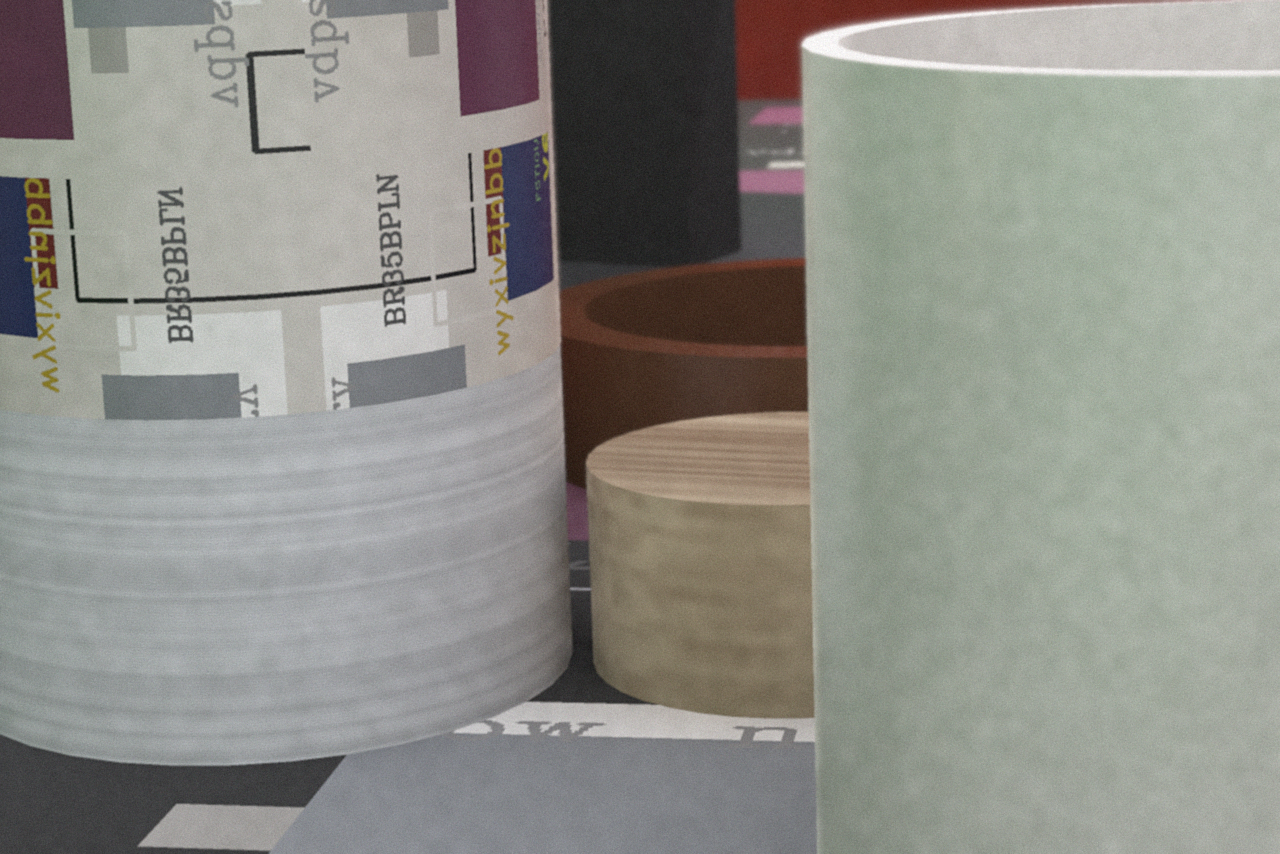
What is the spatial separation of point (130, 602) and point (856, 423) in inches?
4.25

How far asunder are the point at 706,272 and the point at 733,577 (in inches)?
6.82

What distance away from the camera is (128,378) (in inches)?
11.34

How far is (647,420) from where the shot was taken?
40.3 cm

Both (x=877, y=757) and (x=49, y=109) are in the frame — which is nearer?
(x=877, y=757)

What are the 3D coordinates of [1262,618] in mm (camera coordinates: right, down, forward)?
(47, 14, 198)

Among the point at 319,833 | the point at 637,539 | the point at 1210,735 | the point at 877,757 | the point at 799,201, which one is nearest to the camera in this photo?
the point at 1210,735

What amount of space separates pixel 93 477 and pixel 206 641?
22mm

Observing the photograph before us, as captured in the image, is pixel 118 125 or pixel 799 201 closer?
pixel 118 125

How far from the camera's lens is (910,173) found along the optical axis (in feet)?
0.679

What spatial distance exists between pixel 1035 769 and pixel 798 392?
188mm

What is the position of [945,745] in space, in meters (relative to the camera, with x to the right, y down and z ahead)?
(0.025, 0.026, 0.214)

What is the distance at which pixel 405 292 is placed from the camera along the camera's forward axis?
0.292 metres

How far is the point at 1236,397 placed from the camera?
19.5 centimetres

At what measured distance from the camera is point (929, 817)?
21.7cm

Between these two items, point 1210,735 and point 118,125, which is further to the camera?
point 118,125

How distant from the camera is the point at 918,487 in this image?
0.696 ft

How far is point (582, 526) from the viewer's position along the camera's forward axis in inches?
15.53

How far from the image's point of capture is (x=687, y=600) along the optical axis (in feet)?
1.006

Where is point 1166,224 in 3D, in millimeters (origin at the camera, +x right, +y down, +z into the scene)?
(39, -15, 193)

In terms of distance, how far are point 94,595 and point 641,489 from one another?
0.210 ft

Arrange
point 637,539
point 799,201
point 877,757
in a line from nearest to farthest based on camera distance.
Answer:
point 877,757
point 637,539
point 799,201
